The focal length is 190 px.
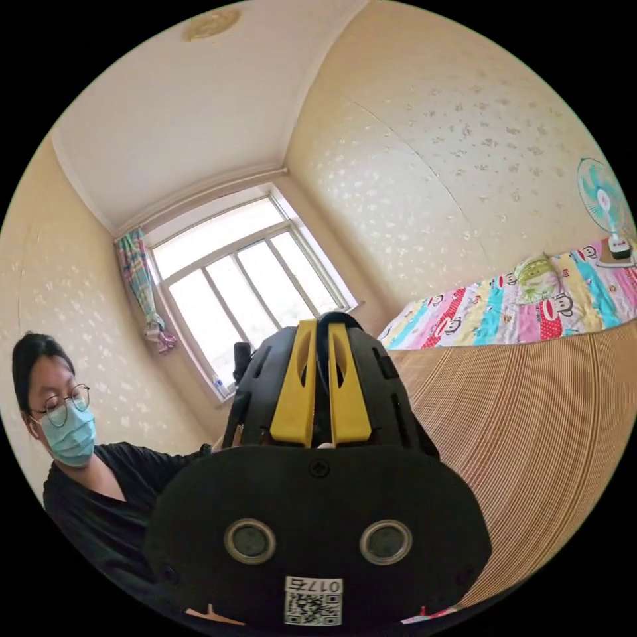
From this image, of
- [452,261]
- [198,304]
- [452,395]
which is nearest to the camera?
[452,395]

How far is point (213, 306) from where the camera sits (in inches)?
88.76

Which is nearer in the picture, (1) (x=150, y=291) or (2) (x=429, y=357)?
(2) (x=429, y=357)

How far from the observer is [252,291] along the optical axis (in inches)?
97.28

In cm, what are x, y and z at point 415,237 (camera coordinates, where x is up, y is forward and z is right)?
(97.8, 176.1, 111.8)

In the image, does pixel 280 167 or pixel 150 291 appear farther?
pixel 280 167

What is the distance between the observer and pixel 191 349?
2015 millimetres

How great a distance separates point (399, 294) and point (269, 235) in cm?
217.7

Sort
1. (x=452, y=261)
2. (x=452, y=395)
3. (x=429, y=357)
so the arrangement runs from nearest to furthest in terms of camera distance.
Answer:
(x=452, y=395), (x=429, y=357), (x=452, y=261)

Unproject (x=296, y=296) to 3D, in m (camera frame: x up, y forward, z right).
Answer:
(0.415, 2.667, -0.276)

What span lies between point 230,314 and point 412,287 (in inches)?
94.66

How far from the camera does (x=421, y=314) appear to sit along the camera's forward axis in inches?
69.29

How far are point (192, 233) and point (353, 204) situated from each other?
7.990 feet

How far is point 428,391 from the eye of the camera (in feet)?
2.713

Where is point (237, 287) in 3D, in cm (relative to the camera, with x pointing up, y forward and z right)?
(51.7, 241.8, -108.8)

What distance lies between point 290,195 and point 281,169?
62.9 cm

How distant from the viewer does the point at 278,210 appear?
2803 millimetres

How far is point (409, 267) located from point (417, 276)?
0.144m

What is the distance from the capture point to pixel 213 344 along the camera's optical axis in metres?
2.169

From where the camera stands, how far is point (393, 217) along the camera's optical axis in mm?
1845

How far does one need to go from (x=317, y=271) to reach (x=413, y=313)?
157.0 cm

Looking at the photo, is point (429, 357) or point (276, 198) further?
point (276, 198)

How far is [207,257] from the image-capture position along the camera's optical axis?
90.91 inches
